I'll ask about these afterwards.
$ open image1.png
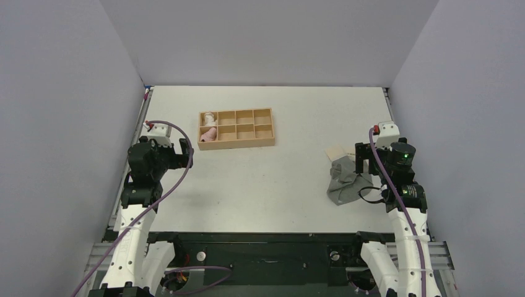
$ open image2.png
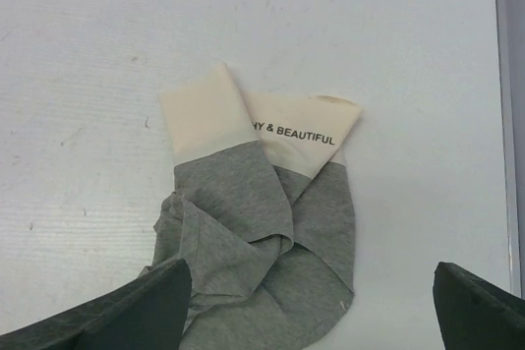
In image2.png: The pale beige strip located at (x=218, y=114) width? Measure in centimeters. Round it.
7cm or so.
